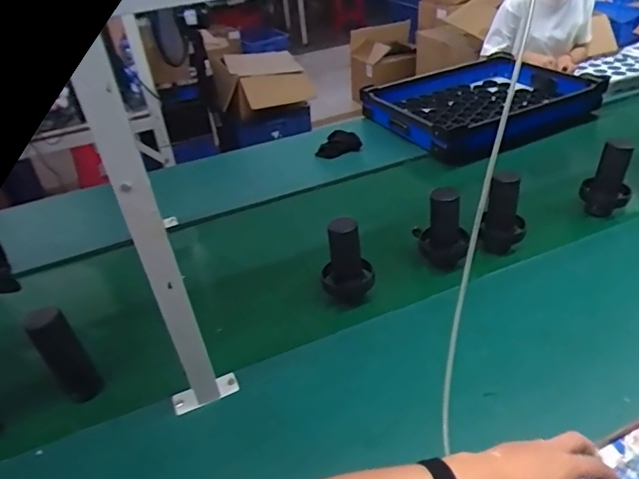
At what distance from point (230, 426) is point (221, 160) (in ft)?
3.15

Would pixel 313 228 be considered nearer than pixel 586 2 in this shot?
Yes

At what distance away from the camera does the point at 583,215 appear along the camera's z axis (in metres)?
1.16

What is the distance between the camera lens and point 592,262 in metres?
0.96

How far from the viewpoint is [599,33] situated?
237.8 centimetres

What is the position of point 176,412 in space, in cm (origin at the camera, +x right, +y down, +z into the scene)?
(-22.2, 26.8, 76.3)

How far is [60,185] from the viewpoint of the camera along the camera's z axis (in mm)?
2210

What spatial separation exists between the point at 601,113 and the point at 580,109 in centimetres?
12.8

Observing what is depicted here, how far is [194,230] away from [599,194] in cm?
94.2

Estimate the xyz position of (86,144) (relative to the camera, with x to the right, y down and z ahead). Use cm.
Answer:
(-94.8, -38.7, 199.6)

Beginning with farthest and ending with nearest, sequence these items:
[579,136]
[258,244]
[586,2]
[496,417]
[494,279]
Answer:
[586,2], [579,136], [258,244], [494,279], [496,417]

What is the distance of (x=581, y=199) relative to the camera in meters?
1.17

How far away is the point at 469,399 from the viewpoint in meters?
0.74

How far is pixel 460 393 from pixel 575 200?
0.67 meters

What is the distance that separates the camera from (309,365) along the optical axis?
0.83 m

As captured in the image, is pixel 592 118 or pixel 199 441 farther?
pixel 592 118

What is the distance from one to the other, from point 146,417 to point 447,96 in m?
1.42

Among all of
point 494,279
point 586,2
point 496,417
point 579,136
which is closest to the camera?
point 496,417

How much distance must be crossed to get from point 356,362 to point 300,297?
0.960ft

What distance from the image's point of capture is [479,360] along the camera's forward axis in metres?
0.76

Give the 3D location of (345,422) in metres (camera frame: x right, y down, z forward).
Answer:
(0.044, 0.306, 0.820)

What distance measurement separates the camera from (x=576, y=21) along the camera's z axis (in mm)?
1962
